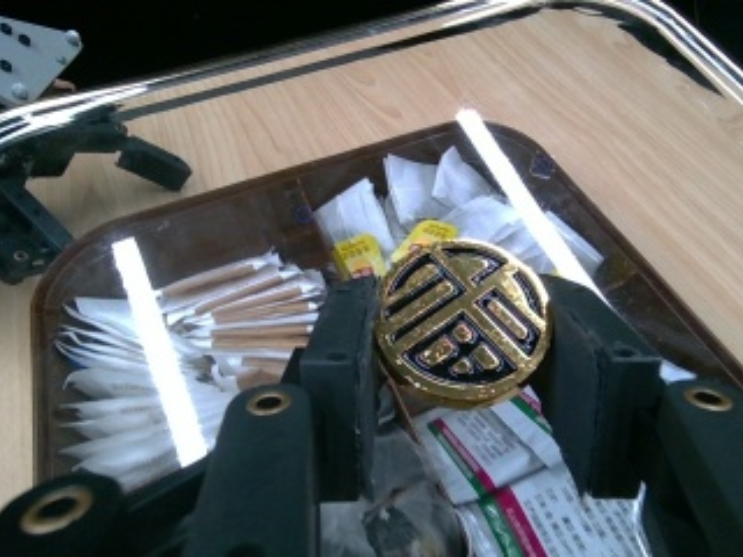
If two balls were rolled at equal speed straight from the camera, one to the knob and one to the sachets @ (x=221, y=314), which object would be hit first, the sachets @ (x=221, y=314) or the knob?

The knob

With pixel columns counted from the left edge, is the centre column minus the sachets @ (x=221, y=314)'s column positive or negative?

Positive

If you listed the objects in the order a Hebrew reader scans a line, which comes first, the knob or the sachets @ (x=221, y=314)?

The knob

